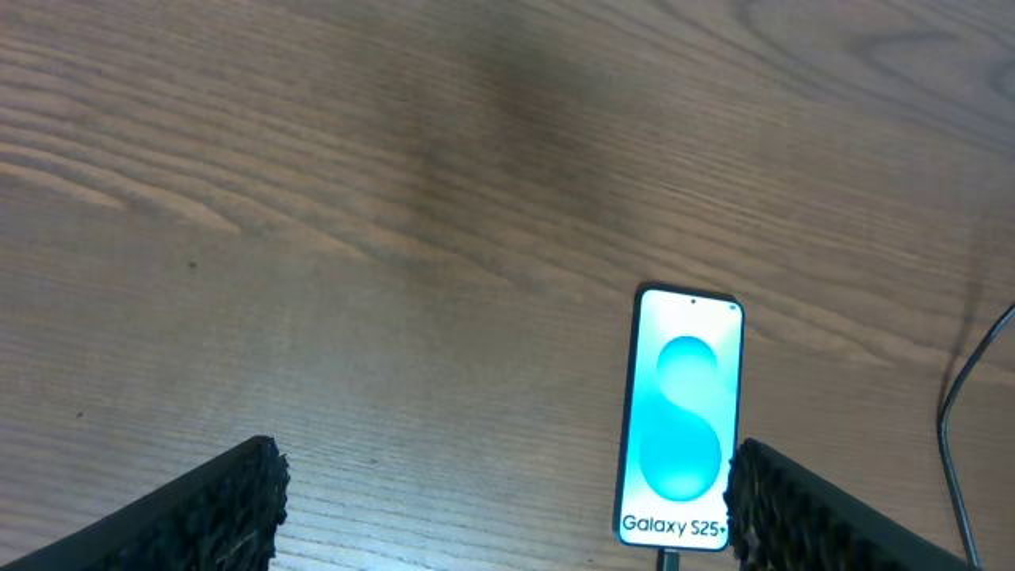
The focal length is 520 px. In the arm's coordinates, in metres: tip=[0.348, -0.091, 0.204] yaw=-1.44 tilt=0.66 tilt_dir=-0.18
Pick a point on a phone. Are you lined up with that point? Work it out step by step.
Phone: pixel (682, 403)
Going straight down, the gripper lands at: (424, 402)
Offset right in the picture ≈ 0.159 m
Offset up in the picture ≈ -0.002 m
Picture right, in the arm's axes = (cos(yaw), sin(yaw)) = (cos(-1.44), sin(-1.44)) = (0.130, -0.991)
Picture up, in the arm's axes = (-sin(yaw), cos(yaw)) = (0.991, 0.130)
Move = offset right · picture right + offset up · picture up = 0.159 · (0.130, -0.991) + (-0.002) · (0.991, 0.130) = (0.019, -0.158) m
Goal = tip + move = (0.348, -0.091) + (0.019, -0.158) = (0.367, -0.249) m
Distance to move = √(0.019² + (-0.158)²) = 0.159 m
Lined up (within 0.02 m)? 0.159 ≥ 0.02, so no
